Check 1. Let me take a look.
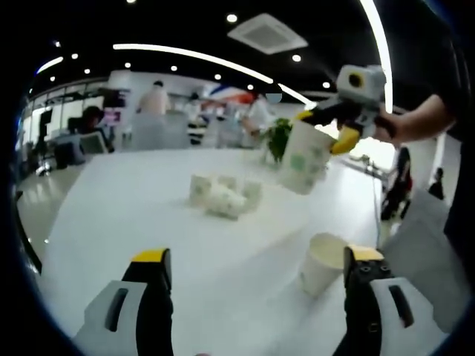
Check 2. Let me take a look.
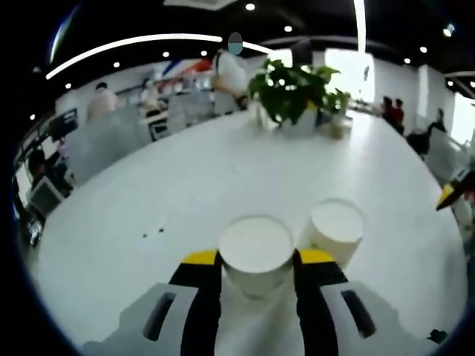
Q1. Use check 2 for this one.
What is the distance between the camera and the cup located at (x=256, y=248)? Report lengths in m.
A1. Approx. 0.10 metres

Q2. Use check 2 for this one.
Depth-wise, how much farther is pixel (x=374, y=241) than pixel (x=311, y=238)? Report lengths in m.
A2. Approx. 0.05 metres

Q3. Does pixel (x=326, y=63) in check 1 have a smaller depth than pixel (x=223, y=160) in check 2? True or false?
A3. False

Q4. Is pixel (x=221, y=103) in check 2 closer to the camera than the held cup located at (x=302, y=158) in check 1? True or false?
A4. False

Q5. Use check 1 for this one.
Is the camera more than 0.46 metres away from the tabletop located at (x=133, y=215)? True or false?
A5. False

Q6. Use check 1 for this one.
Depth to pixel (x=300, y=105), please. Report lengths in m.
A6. Approx. 5.31 metres

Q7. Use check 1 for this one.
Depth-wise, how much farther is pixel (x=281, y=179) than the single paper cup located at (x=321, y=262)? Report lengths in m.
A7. Approx. 0.06 metres

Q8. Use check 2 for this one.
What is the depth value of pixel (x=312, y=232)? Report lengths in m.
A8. Approx. 0.11 metres

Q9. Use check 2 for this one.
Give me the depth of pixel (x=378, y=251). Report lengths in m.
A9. Approx. 0.16 metres

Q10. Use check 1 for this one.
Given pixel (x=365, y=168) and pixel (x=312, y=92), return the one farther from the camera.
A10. Pixel (x=312, y=92)

